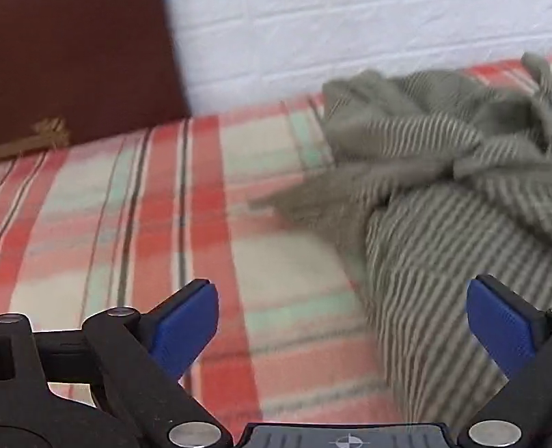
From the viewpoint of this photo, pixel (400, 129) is 0.300 m away.
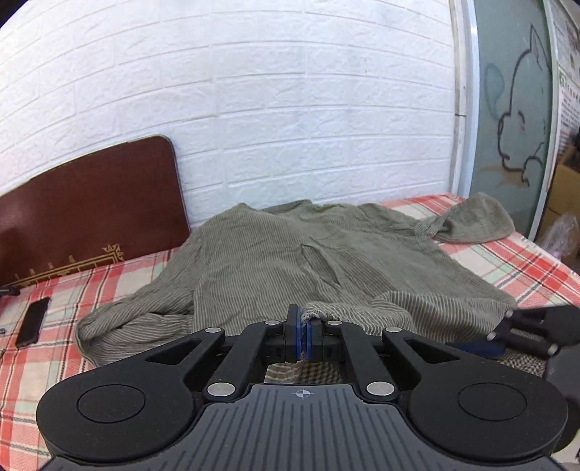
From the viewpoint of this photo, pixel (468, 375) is 0.057 m away.
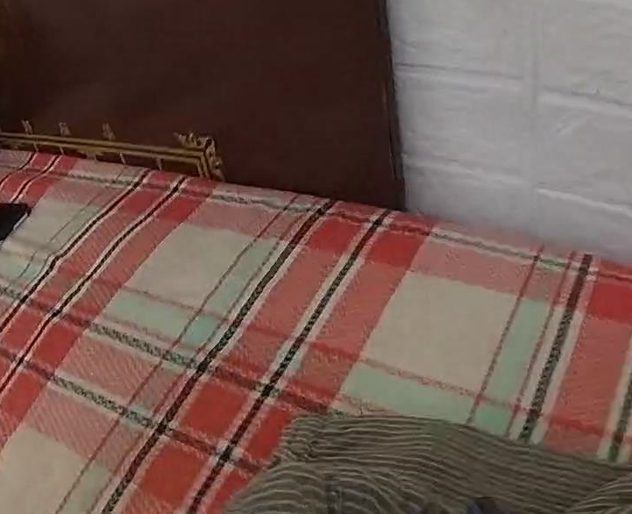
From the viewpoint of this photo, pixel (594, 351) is 0.358 m away.
